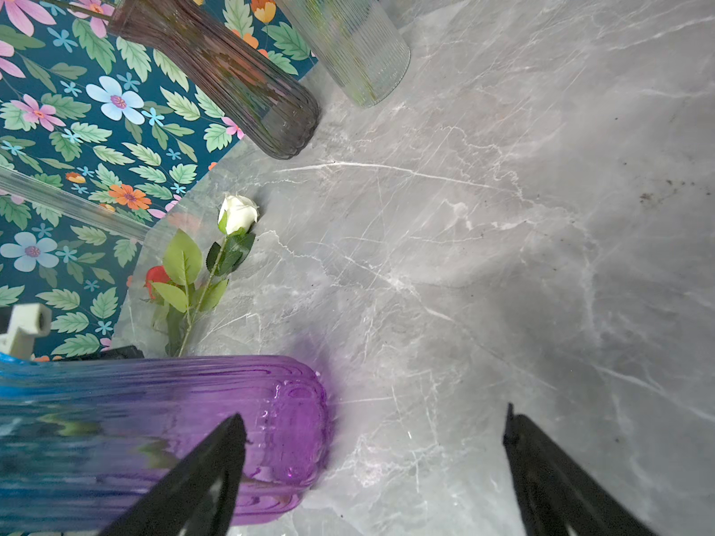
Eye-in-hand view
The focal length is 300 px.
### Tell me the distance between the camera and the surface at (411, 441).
7.6 inches.

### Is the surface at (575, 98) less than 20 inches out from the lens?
Yes.

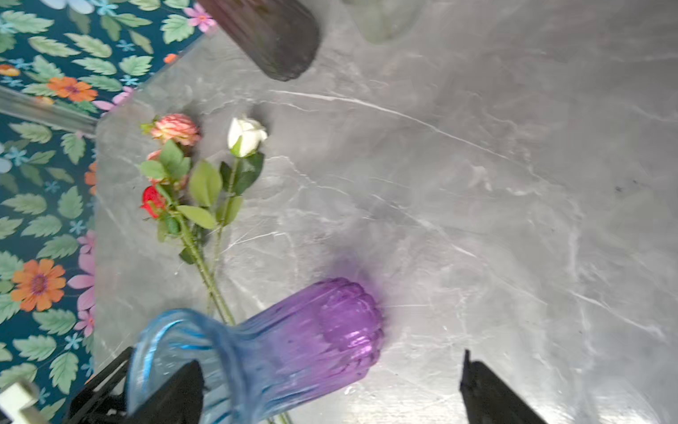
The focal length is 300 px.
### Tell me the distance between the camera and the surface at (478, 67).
12.7 inches.

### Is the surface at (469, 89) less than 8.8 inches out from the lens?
No.

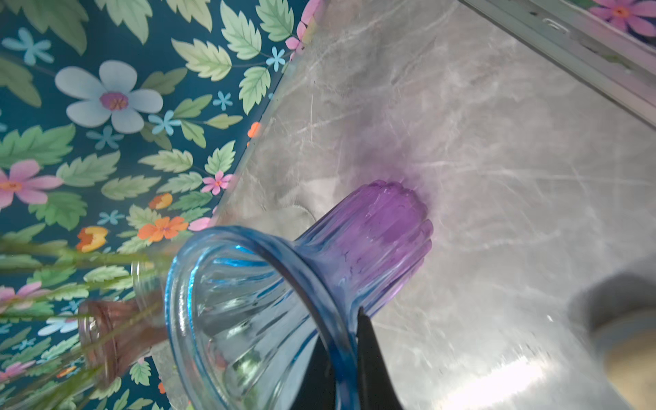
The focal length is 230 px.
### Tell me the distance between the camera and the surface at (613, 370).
6.9 inches.

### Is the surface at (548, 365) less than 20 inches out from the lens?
Yes.

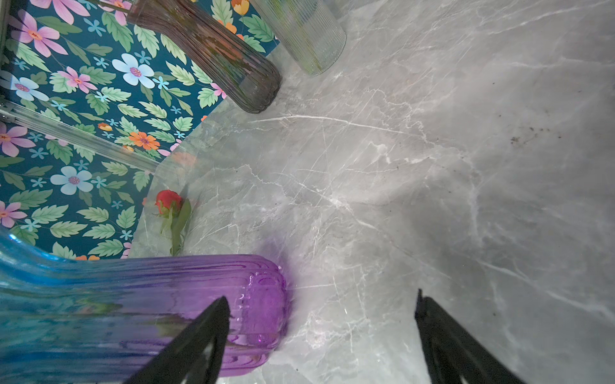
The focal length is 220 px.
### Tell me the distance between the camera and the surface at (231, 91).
15.7 inches.

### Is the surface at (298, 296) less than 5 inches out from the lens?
No.

